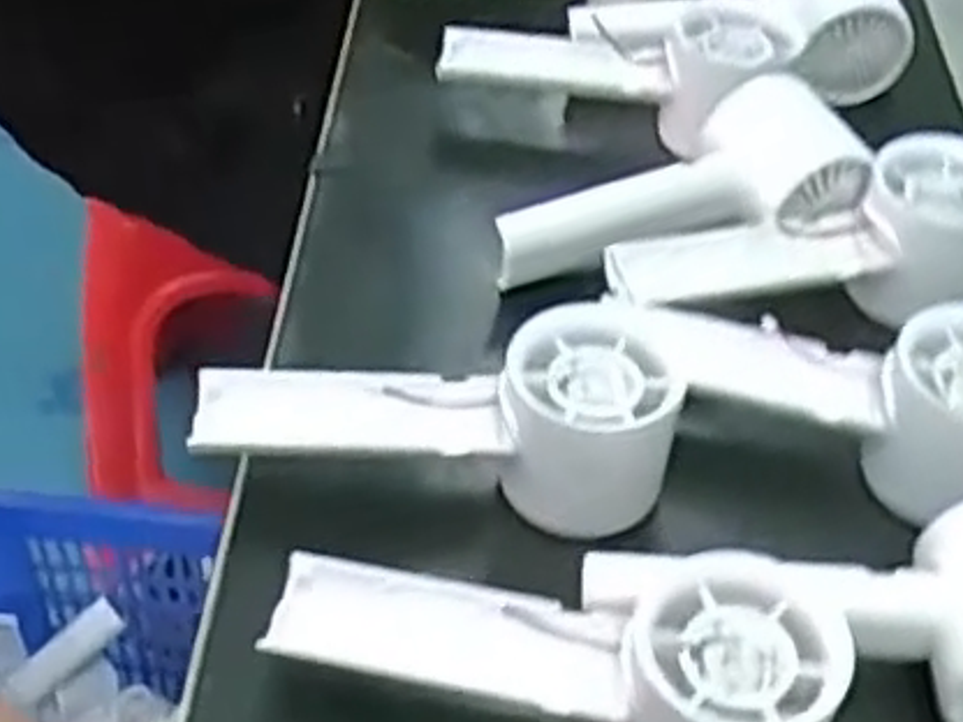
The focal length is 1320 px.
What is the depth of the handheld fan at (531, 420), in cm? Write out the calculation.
Edge pixels: (203, 372), (665, 479)
Real size ≈ 16.0 cm
Size in the image = √((665 − 203)² + (479 − 372)²) = 474 px
Depth = focal length × real size / size in the image = 1320 × 16.0 / 474 = 44.6 cm
